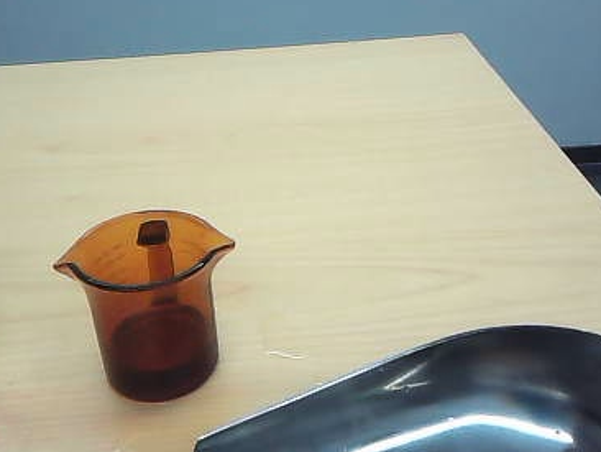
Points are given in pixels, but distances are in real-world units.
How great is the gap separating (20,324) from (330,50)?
0.411m

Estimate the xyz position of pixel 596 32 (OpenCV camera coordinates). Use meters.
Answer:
(0.702, -0.460, 1.792)

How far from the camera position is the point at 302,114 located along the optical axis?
1.816ft

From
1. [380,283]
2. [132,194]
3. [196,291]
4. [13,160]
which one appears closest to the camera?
[196,291]

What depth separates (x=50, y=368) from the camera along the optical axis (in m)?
0.330

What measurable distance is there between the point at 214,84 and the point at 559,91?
1.456 m

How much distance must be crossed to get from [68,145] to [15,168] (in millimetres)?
43

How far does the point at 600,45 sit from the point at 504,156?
1.506 metres

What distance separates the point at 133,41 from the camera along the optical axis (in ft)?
5.408

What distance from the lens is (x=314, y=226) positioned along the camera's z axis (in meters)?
0.422

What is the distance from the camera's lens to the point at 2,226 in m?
0.437

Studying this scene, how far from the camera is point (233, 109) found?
22.40 inches

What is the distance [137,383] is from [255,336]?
0.061m

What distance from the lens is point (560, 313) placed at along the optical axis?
1.141 feet

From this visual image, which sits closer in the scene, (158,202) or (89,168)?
(158,202)

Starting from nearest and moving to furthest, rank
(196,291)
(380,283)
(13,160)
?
1. (196,291)
2. (380,283)
3. (13,160)

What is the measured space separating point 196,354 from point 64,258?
0.216 ft

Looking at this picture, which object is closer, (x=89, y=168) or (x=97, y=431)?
(x=97, y=431)

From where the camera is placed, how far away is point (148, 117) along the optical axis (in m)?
0.564

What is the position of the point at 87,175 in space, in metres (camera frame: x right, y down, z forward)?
(-0.140, -0.033, 0.486)

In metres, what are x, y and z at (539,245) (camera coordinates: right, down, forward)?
(0.124, 0.010, 0.394)

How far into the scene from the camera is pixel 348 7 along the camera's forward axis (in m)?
1.667

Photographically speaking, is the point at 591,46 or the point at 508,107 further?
the point at 591,46
